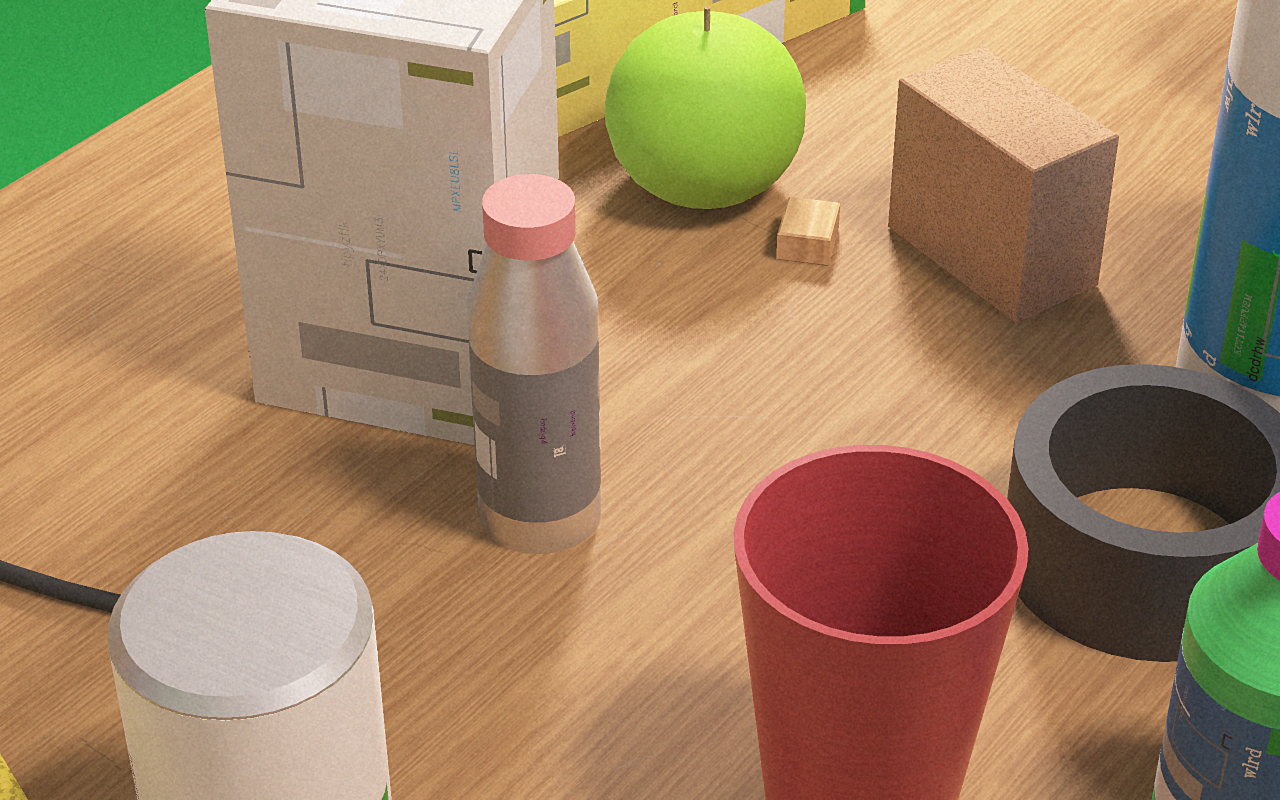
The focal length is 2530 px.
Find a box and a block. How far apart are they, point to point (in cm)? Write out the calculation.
Box: pixel (1001, 182), depth ~ 95.9 cm
Block: pixel (808, 231), depth ~ 101.1 cm
Difference across the image ~ 7.1 cm
Depth difference = 101.1 - 95.9 = 5.2 cm
Distance = sqrt(difference across the image**2 + depth difference**2) = sqrt(7.1**2 + 5.2**2) = 8.8 cm
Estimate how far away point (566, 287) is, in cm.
82.3
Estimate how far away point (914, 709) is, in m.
0.716
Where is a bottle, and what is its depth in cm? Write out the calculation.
Pixel: (534, 371)
Edges: (470, 365), (598, 362)
Size in pixels = sqrt((598 - 470)**2 + (365 - 362)**2) = 128 px
Real size ~ 4.3 cm
Distance = focal length * real size / size in pixels = 2530 * 4.3 / 128 = 85.0 cm
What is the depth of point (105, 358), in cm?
97.1
